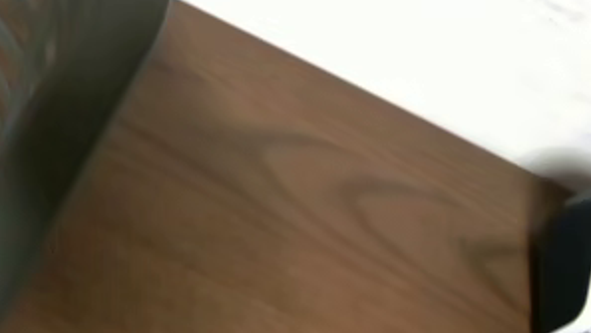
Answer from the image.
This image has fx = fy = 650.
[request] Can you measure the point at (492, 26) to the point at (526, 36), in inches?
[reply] The distance is about 0.9 inches.
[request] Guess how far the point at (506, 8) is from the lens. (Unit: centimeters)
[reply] 47.3 centimeters.
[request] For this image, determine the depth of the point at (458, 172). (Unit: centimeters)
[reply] Estimated at 56.2 centimeters.
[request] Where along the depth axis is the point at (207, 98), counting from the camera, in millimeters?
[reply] Its depth is about 486 millimeters.
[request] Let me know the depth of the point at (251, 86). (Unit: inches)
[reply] Approximately 20.0 inches.
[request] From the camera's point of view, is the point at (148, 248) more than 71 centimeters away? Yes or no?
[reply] no
